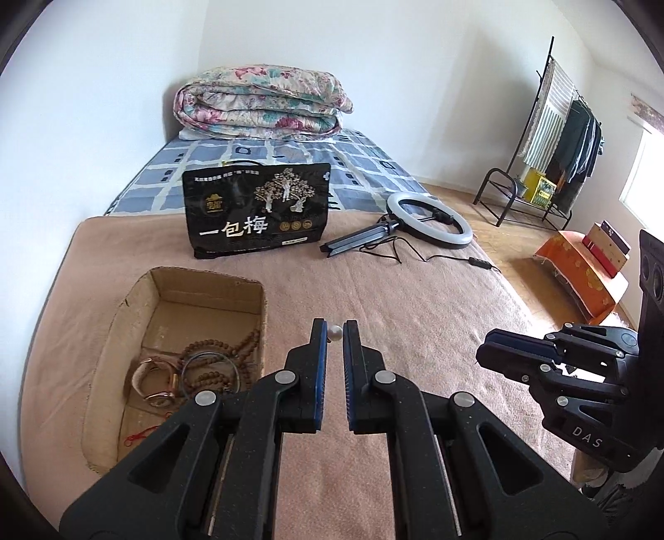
Input: Tell me the distance from the viewpoint to the surface at (441, 160). Roughly is fine.
Output: 178 centimetres.
Input: Depth of the surface at (499, 306) from the viewer? Roughly is fine.
Output: 45 centimetres.
Input: Work out how far the surface at (363, 398) is from the surface at (499, 306). Roughly is fine.
Output: 50 centimetres.
Input: Please determine whether the surface at (363, 398) is closer to the camera than the surface at (124, 364). (Y/N)
Output: Y.
Input: What's the straight distance from the surface at (441, 160) over to the surface at (549, 243)? Roughly is fine.
Output: 104 centimetres.
Input: How far from the surface at (124, 364) is the surface at (126, 356)? Roughly is fine.
Output: 1 centimetre.
